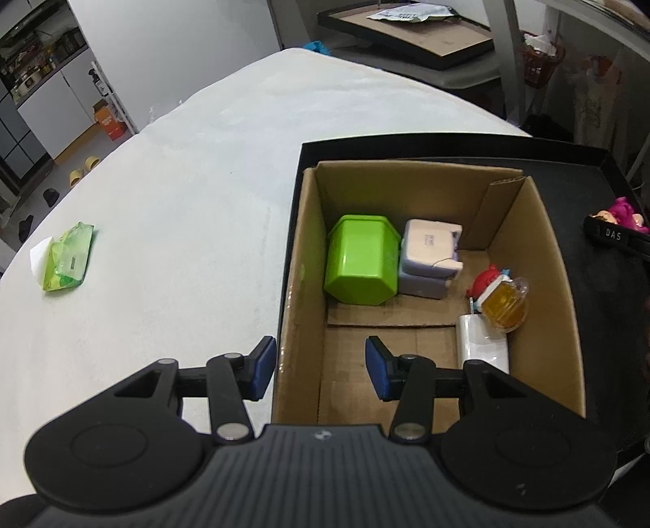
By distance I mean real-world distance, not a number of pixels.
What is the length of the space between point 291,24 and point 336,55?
3.077ft

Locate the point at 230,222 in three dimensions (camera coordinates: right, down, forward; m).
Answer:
(-0.097, -0.052, 0.312)

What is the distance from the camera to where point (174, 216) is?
33.8 centimetres

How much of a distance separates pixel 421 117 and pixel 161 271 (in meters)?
0.376

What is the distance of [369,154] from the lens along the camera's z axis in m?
0.312

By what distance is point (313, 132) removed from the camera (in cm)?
37.3

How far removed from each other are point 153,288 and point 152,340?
0.061m

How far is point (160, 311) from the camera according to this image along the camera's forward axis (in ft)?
0.887

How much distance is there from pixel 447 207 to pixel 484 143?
154 millimetres

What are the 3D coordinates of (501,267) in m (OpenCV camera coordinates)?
(0.141, -0.002, 0.206)

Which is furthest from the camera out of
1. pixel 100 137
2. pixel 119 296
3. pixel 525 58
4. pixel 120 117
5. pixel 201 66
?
pixel 100 137

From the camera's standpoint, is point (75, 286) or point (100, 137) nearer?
point (75, 286)

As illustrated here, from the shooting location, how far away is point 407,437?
0.187ft

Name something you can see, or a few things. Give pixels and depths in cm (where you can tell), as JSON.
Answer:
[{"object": "white-covered table", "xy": [183, 183], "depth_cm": 37.0}, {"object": "white charger", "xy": [482, 345], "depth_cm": 18.0}, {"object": "green container", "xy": [360, 264], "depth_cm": 19.5}, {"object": "green wipes pack", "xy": [67, 258], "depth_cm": 30.7}, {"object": "doll", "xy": [624, 215]}, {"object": "red-and-amber toy", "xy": [502, 299], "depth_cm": 16.6}]

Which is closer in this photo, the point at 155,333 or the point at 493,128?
the point at 155,333

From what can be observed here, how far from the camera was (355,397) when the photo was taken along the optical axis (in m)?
0.201

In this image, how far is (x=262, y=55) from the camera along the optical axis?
133.9 centimetres

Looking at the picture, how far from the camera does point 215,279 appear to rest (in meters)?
0.277
